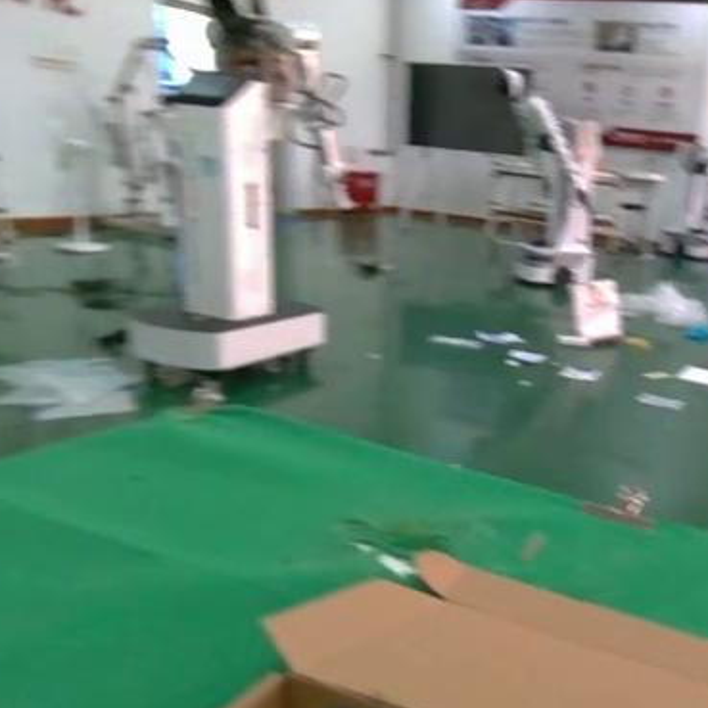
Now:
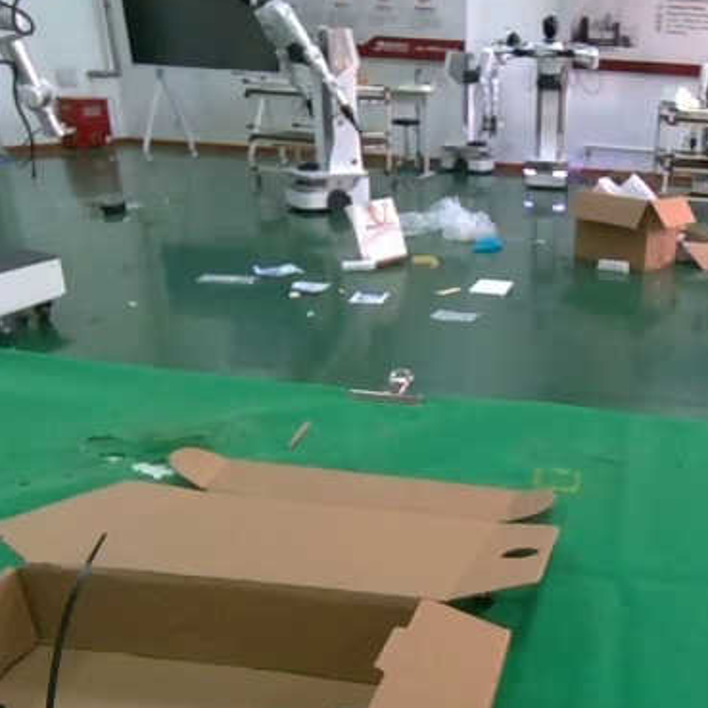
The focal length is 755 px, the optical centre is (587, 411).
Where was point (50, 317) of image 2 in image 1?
[308, 362]
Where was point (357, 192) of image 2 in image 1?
[581, 271]
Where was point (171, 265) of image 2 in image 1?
[408, 323]
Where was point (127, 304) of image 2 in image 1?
[369, 355]
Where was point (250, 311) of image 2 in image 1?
[468, 372]
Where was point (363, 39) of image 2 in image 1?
[604, 129]
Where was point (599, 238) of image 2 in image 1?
out of view
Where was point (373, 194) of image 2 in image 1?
[596, 274]
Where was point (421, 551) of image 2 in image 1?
out of view
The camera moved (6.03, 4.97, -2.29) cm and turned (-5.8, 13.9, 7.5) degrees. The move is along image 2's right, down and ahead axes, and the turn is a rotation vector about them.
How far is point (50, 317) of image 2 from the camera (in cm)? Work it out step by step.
Same point in image 1: (308, 362)
Lens distortion: too large to triangulate
Depth by eye ≈ 293.1 cm
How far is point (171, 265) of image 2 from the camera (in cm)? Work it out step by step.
Same point in image 1: (408, 323)
Lens distortion: small
Without the rotation = (408, 323) rotated by (5.8, -13.9, -7.5) degrees = (177, 272)
Parallax in y = 272 - 265 = 7 px, too small to triangulate
Depth by eye ≈ 359.2 cm
